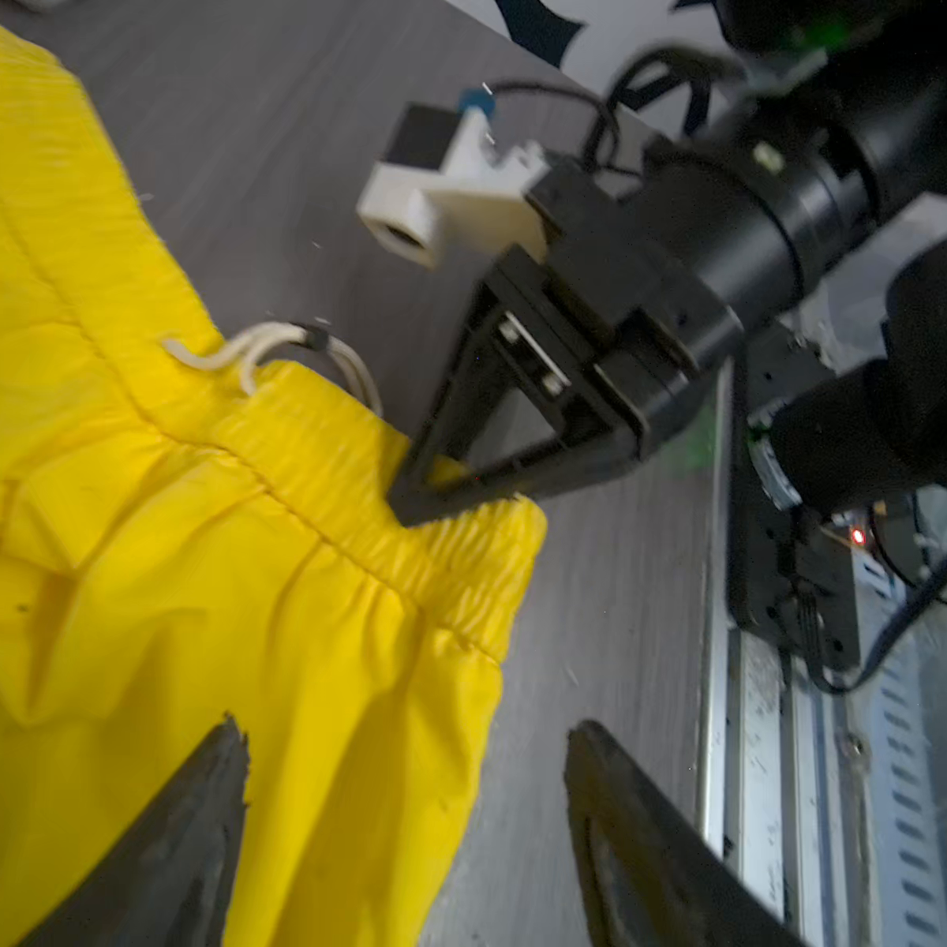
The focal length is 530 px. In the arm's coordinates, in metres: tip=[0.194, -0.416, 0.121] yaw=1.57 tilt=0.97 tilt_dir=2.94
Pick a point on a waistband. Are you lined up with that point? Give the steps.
Waistband: pixel (345, 491)
Where the gripper would land if lowered straight down: (320, 754)
Offset right in the image ≈ 0.002 m
Offset up in the image ≈ 0.077 m
Image right, in the arm's axes = (cos(yaw), sin(yaw)) = (cos(1.57), sin(1.57)) = (0.001, 1.000)
Image up, in the arm's axes = (-sin(yaw), cos(yaw)) = (-1.000, 0.001)
Move = offset right * image right + offset up * image up = 0.002 * (0.001, 1.000) + 0.077 * (-1.000, 0.001) = (-0.077, 0.002) m
New position = tip + move = (0.194, -0.416) + (-0.077, 0.002) = (0.117, -0.414) m
Distance to move = sqrt((-0.077)^2 + 0.002^2) = 0.077 m
Lined up (within 0.02 m)? 0.077 >= 0.02, so no
